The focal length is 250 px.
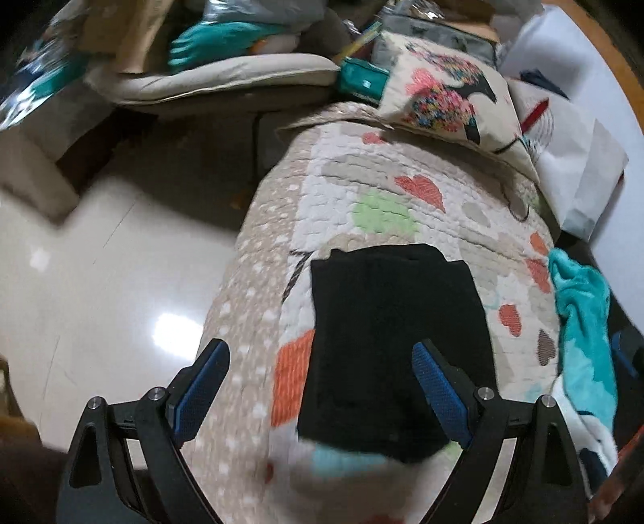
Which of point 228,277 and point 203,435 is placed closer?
point 203,435

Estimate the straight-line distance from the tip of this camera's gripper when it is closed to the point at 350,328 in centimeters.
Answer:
4.4

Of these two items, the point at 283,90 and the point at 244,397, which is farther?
the point at 283,90

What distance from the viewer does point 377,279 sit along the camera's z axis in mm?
194

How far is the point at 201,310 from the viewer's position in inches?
21.30

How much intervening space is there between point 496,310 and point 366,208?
24.6 centimetres

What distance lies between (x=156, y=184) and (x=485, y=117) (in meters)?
0.951

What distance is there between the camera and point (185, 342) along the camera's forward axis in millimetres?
494

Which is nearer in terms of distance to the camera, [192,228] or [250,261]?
[250,261]

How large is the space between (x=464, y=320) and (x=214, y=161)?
0.922 meters

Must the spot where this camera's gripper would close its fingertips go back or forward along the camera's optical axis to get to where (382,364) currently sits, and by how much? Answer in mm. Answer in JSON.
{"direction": "forward", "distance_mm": 30}

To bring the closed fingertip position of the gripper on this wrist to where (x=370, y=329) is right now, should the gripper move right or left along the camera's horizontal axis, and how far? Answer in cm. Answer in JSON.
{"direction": "right", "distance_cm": 3.6}

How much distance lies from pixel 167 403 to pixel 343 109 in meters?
0.517

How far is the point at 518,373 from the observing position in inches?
10.10

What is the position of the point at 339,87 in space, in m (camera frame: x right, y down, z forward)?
(0.037, -0.382, 0.411)

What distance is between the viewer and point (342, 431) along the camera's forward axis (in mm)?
149

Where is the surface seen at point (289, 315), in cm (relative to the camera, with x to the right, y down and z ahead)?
(-3.1, 4.1, 23.1)

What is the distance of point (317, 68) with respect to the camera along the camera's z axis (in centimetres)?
35.1

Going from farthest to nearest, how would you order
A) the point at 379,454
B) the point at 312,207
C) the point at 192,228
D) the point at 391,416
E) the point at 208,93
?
the point at 192,228 > the point at 208,93 > the point at 312,207 > the point at 379,454 > the point at 391,416

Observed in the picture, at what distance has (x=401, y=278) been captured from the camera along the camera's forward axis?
201 millimetres

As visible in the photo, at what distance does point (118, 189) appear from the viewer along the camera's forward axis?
2.071 feet

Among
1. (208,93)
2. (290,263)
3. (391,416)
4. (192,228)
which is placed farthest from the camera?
(192,228)

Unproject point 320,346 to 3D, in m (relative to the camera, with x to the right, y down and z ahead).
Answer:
(0.000, 0.049, 0.159)

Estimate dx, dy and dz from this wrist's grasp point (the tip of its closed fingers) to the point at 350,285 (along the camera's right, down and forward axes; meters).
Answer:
(0.022, -0.024, 0.055)

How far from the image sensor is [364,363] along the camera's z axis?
0.159 m

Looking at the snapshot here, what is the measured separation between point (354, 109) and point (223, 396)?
517 mm

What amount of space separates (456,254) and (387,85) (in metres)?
0.344
